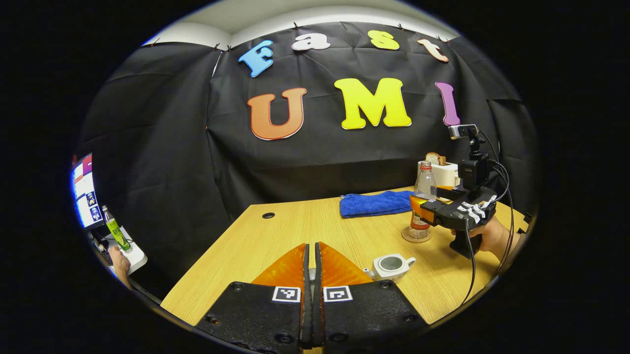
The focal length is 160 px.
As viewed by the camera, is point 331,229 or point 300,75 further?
point 300,75

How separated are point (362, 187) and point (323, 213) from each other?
24.5cm

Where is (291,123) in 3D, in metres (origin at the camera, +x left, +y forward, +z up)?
(0.099, 0.667, 0.286)

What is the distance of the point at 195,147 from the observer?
59.4cm

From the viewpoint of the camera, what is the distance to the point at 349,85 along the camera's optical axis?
0.593 metres

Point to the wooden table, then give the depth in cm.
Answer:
(275, 236), 42.9 cm

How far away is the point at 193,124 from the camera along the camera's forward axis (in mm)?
569

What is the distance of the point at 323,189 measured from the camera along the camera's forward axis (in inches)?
28.06

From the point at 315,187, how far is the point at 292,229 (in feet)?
0.958

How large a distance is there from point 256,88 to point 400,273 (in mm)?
958

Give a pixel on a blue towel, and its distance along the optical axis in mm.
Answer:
(376, 204), 517 mm

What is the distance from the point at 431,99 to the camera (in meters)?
0.519

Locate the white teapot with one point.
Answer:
(391,266)

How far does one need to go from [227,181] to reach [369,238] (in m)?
0.710

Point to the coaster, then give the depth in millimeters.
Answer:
(416, 235), 314 millimeters

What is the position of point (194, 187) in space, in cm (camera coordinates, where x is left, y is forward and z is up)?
(55.4, 58.1, -4.1)

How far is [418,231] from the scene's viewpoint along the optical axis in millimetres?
310

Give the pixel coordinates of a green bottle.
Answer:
(117,233)

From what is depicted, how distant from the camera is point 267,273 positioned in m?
0.088

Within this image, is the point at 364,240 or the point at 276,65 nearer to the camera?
the point at 364,240

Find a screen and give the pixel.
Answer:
[83, 193]

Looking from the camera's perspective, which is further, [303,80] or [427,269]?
[303,80]

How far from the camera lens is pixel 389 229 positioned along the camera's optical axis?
0.395m
